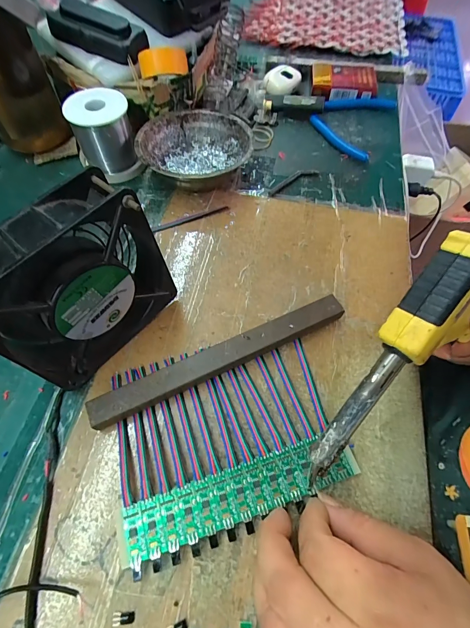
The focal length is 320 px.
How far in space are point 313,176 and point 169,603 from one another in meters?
0.41

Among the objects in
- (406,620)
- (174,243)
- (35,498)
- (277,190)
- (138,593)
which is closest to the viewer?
(406,620)

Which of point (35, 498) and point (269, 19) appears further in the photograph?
point (269, 19)

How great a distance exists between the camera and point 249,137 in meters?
0.36

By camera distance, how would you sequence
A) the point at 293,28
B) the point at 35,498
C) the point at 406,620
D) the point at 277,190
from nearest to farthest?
the point at 406,620 < the point at 35,498 < the point at 277,190 < the point at 293,28

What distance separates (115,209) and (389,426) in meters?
0.25

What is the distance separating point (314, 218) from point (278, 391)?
197 mm

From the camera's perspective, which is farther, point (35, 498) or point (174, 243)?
point (174, 243)

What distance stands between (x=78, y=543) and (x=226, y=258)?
0.823 ft

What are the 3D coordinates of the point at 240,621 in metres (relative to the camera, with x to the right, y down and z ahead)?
(0.003, 0.182, 0.191)

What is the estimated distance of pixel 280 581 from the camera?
0.522 feet

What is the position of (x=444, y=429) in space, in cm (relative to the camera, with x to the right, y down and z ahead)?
(15.0, 8.3, 23.2)

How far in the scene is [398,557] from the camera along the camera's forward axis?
0.562ft

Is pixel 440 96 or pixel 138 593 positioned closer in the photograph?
pixel 138 593

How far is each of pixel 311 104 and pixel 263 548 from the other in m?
0.48

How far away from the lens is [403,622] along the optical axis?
0.453 ft

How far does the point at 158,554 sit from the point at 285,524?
8.1 cm

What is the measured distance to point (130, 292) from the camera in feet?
0.79

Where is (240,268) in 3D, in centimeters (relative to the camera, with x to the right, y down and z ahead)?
(0.5, -4.5, 31.7)

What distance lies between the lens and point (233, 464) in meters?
0.23

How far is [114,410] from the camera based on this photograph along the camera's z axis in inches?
9.17

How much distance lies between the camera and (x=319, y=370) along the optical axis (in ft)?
0.88

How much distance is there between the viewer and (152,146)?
374 mm
